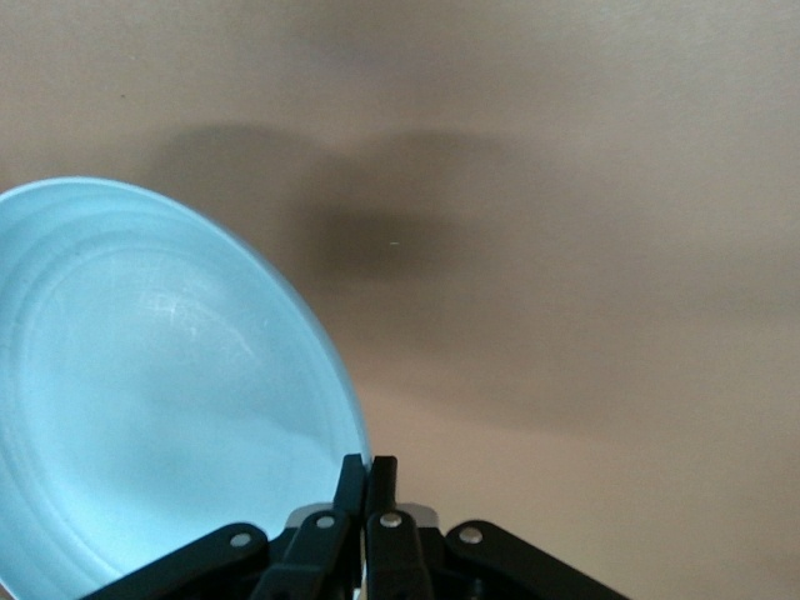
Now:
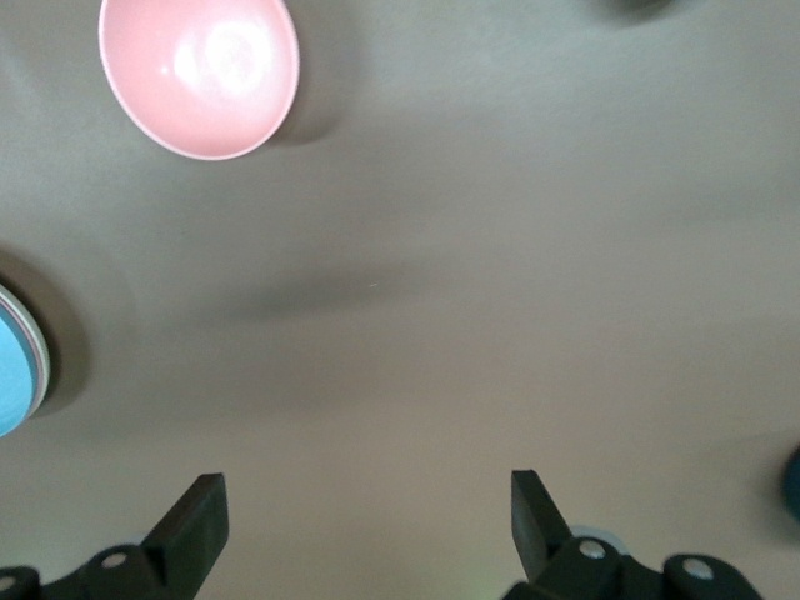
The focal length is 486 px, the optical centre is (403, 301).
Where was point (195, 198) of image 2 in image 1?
[139, 39]
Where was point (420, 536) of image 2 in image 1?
hidden
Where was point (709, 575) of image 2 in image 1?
on the gripper
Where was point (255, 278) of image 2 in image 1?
[219, 186]
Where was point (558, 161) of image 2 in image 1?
[749, 113]
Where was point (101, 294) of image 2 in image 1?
[5, 156]
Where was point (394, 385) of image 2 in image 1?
[387, 375]
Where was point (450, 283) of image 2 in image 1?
[502, 264]
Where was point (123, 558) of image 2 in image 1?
on the gripper
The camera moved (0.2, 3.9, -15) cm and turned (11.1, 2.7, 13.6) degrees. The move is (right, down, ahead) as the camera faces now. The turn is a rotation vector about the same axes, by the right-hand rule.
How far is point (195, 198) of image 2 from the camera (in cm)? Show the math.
In image 1: (139, 39)
Lens distortion: small
Corrected for the turn = (139, 39) rotated by (-11.1, -2.7, -13.6) degrees = (86, 211)
Parallax in x = 86 - 195 = -109 px
Pixels from centre = 86 - 403 = -317 px
Depth = (focal length × move right - pixels from centre × move ahead) / parallax = (486 × 0.2 - (-317) × (-15)) / (-109) = (97.2 - 4755) / (-109) = -4657.8 / (-109) = 42.7 cm
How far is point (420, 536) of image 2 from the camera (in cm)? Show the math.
In image 1: hidden, so can't triangulate
Estimated depth ≈ 56.4 cm
